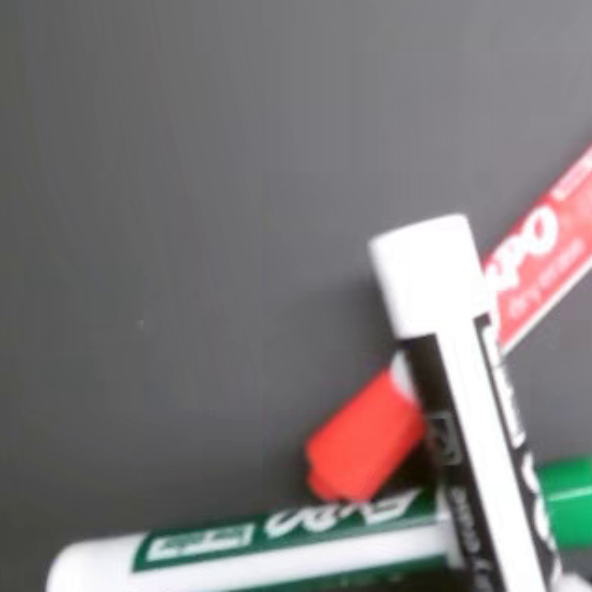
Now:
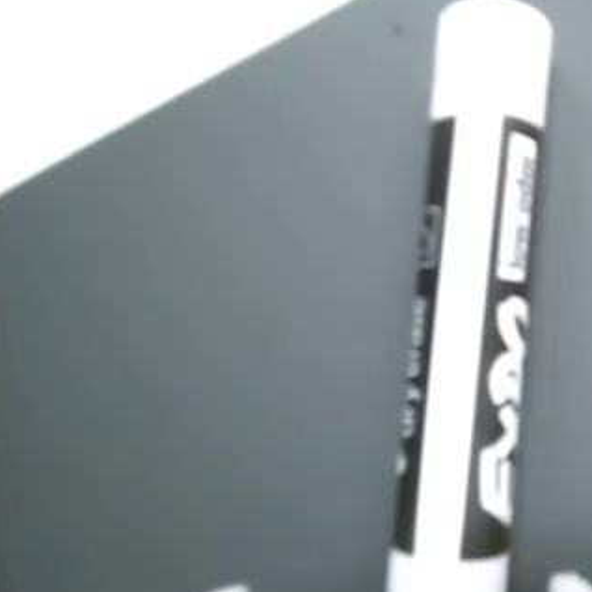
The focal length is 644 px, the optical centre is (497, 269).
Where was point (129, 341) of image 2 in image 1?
out of view
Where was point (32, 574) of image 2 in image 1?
out of view
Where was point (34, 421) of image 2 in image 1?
out of view
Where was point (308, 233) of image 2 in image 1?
out of view
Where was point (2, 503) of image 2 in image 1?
out of view
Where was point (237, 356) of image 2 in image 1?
out of view
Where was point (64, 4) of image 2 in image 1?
out of view
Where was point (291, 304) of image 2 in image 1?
out of view
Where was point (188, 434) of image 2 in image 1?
out of view
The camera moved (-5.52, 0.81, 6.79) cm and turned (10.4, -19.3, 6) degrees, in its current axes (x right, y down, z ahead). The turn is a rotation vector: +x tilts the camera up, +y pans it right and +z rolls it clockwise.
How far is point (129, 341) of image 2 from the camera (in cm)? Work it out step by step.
Same point in image 1: out of view, so can't triangulate
Depth by eye ≈ 14.8 cm
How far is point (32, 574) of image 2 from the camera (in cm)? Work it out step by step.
Same point in image 1: out of view, so can't triangulate
Depth by eye ≈ 14.7 cm
